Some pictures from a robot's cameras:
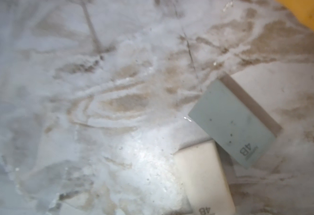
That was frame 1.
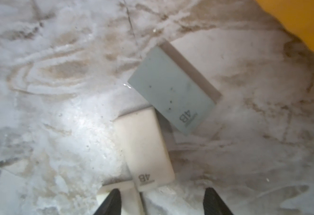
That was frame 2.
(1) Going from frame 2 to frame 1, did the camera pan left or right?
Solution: left
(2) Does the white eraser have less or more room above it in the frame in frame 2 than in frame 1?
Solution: less
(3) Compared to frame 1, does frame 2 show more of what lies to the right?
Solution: yes
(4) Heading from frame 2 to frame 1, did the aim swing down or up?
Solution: up
